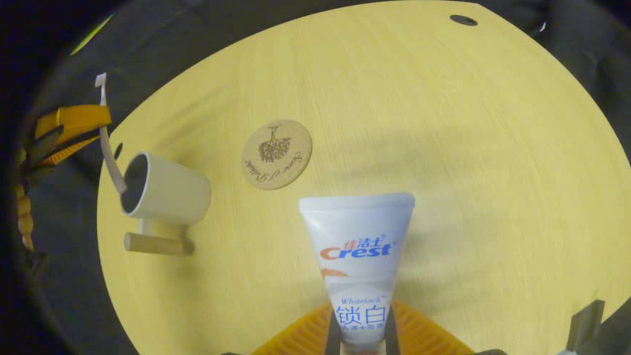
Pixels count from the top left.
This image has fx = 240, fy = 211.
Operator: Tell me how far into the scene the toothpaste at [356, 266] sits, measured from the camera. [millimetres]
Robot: 79 millimetres
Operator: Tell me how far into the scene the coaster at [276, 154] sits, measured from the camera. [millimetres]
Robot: 281 millimetres
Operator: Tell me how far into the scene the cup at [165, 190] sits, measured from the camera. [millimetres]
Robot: 219 millimetres
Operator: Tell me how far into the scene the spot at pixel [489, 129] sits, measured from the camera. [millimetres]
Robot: 214 millimetres
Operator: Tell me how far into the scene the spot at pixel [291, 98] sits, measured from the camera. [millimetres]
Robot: 314 millimetres
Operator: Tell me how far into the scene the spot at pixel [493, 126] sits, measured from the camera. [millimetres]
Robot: 214 millimetres
